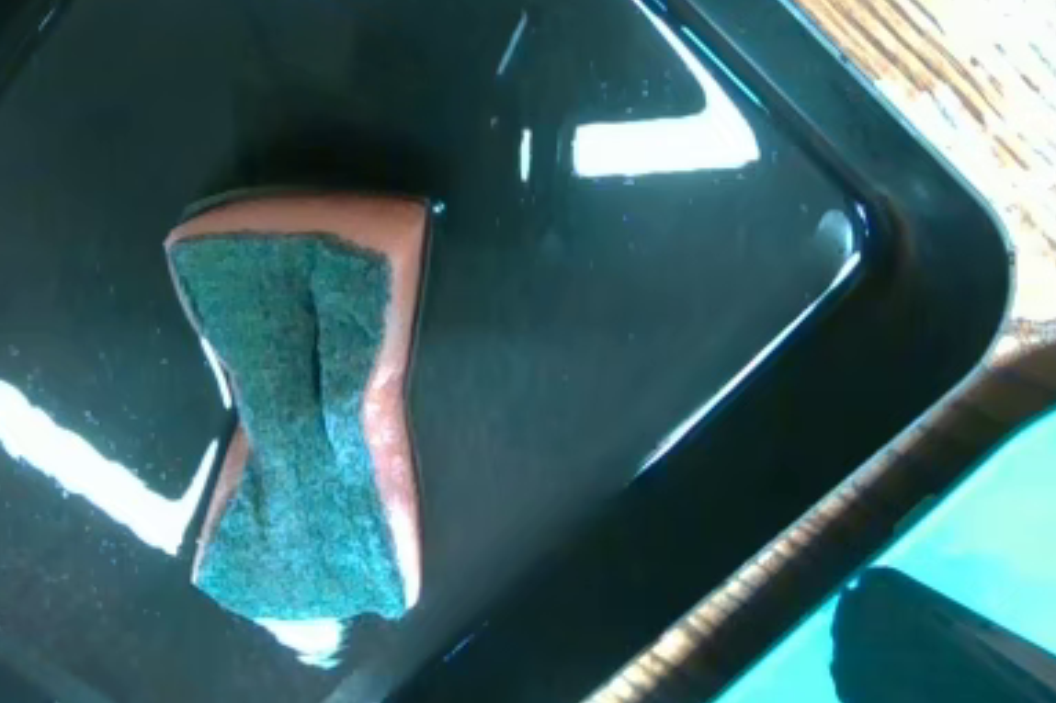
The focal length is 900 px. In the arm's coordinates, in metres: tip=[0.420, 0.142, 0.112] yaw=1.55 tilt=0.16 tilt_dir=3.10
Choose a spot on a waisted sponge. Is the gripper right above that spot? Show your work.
Waisted sponge: at (307, 442)
Going straight down, the gripper lands at: (400, 337)
Gap right in the image ≈ -0.019 m
Gap up in the image ≈ -0.022 m
Image right, in the arm's axes = (cos(yaw), sin(yaw)) = (cos(1.55), sin(1.55)) = (0.021, 1.000)
Image up, in the arm's axes = (-sin(yaw), cos(yaw)) = (-1.000, 0.021)
Move = gap right × image right + gap up × image up = -0.019 × (0.021, 1.000) + (-0.022) × (-1.000, 0.021) = (0.022, -0.019) m
Goal = tip + move = (0.420, 0.142) + (0.022, -0.019) = (0.442, 0.123) m
Distance to move = √(0.022² + (-0.019)²) = 0.029 m
Lined up (within 0.02 m)? 0.029 ≥ 0.02, so no
